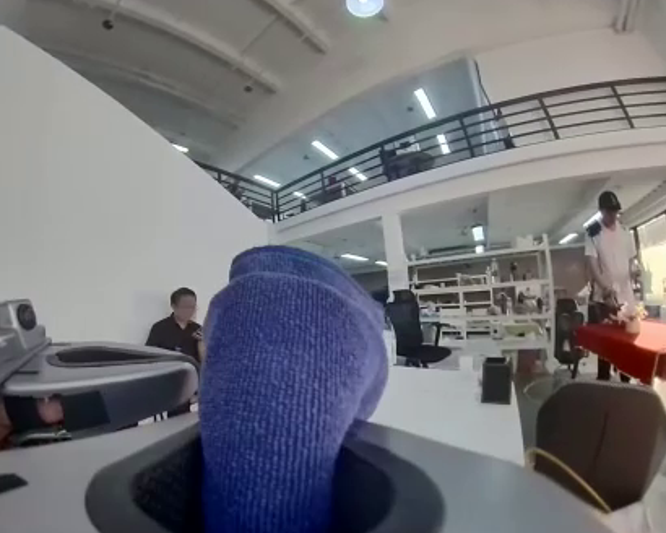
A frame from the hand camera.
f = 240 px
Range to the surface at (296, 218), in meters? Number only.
4.8
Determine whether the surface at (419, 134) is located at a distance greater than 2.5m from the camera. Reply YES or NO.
YES
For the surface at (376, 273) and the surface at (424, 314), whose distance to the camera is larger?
surface at (376, 273)
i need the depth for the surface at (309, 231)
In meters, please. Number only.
4.7
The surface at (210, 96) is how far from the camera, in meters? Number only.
5.0
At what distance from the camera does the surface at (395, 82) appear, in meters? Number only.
4.2
